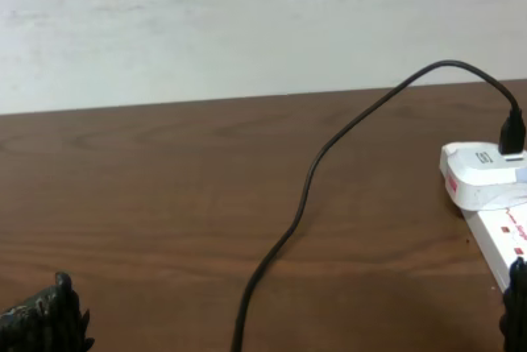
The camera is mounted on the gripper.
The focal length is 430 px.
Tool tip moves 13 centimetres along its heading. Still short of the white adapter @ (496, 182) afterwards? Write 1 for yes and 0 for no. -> 1
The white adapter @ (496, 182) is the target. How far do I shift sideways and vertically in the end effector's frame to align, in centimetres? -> right by 15.6, then down by 7.4
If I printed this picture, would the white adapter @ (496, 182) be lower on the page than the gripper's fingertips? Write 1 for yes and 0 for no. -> 0
